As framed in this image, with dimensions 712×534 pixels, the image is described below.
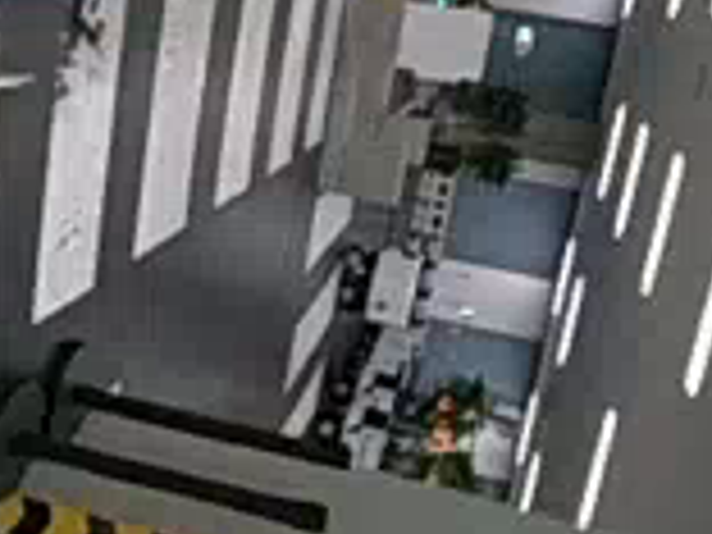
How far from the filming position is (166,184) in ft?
11.56

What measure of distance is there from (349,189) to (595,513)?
382.5 centimetres

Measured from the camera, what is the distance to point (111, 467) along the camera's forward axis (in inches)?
99.33

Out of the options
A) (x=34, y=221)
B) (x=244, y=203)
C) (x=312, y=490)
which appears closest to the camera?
(x=34, y=221)

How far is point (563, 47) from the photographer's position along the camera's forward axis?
14051 millimetres

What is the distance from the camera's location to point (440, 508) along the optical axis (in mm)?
3133

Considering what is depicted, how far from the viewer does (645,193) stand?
9.63 m

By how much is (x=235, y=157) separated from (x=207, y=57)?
0.75m

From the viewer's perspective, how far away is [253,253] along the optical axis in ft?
17.13

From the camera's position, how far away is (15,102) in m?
2.26

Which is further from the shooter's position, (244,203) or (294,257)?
(294,257)

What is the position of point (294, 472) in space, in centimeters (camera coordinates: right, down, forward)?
(-20.9, 66.3, 323.0)

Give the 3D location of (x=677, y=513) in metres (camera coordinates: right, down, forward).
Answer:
(1.932, 1.496, 6.301)

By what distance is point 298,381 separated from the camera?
7.76m

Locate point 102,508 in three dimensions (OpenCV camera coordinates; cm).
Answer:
(-70.9, 67.2, 272.0)

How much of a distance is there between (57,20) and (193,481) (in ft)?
3.97

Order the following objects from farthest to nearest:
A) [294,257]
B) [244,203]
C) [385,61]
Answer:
[385,61] → [294,257] → [244,203]

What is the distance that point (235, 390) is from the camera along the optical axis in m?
5.39

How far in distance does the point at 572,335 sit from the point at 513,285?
235.4cm

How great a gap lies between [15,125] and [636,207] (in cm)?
849.8

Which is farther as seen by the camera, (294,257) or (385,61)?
(385,61)

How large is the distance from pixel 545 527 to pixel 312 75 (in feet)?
11.18
